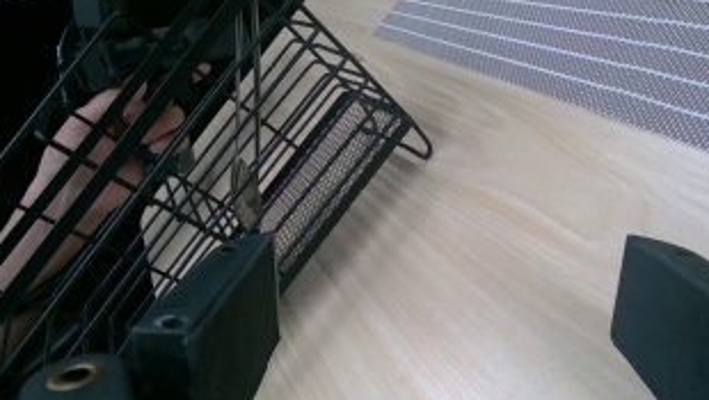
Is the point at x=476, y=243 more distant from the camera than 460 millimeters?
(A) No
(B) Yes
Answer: A
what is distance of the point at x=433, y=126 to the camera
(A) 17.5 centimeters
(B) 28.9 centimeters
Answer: B
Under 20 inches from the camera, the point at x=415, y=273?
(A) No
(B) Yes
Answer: B
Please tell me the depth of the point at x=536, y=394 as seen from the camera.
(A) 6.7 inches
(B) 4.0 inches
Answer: A
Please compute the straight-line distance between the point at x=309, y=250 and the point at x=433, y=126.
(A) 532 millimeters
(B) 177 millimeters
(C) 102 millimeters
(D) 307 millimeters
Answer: C
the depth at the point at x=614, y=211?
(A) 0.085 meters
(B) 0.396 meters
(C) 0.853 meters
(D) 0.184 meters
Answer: D
